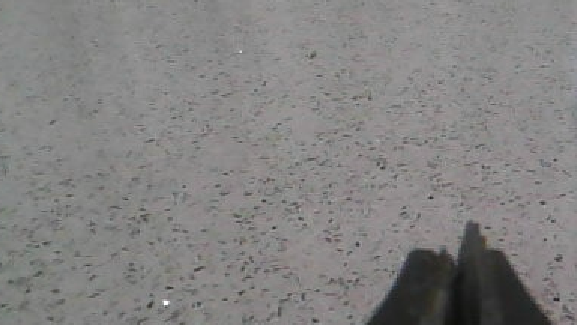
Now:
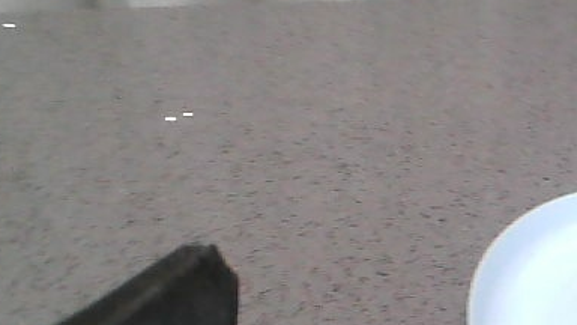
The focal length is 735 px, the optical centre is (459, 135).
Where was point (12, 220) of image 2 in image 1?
[121, 22]
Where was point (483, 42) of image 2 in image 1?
out of view
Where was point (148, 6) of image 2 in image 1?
out of view
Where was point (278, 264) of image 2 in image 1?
[380, 63]
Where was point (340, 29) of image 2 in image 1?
out of view
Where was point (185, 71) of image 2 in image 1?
out of view
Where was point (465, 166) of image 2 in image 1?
[570, 20]
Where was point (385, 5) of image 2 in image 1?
out of view
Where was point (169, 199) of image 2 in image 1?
[272, 20]
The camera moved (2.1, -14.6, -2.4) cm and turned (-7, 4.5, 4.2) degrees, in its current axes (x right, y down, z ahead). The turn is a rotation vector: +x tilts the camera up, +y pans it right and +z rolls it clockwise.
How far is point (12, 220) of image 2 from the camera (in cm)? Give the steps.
Same point in image 1: (121, 22)
Lens distortion: small
With the camera's turn undone = (121, 22) rotated by (7, -4.5, -4.2) degrees = (27, -50)
Shift in y = -50 − 220 = -270 px
Pixels from centre = -50 − 135 = -185 px
Depth = (focal length × move down − pixels from centre × move ahead) ÷ shift = (735 × (-14.6) − (-185) × (-2.4)) ÷ (-270) = (-10731 − 444) ÷ (-270) = -11175 ÷ (-270) = 41.4 cm
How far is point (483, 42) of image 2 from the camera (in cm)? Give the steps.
Same point in image 1: out of view, so can't triangulate
Depth by eye ≈ 60.0 cm
